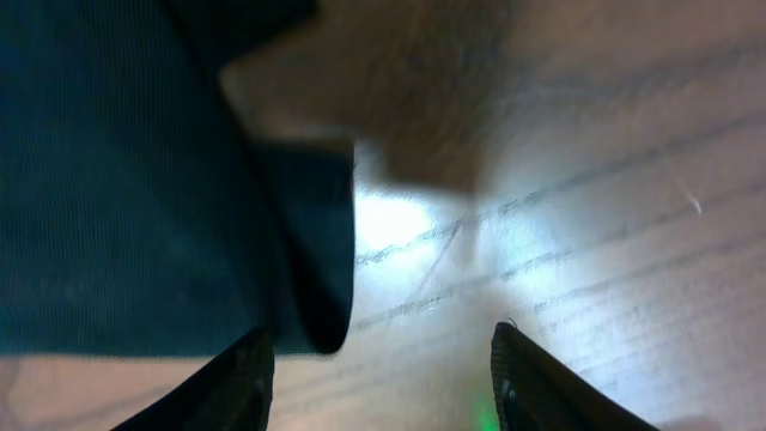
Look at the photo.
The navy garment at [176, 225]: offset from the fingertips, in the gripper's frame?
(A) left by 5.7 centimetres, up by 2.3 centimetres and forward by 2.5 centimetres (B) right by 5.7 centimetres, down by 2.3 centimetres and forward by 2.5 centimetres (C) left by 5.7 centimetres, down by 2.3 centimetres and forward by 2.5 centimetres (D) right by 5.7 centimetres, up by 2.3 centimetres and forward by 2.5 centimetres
A
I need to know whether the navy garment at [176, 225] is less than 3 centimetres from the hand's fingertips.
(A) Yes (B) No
B
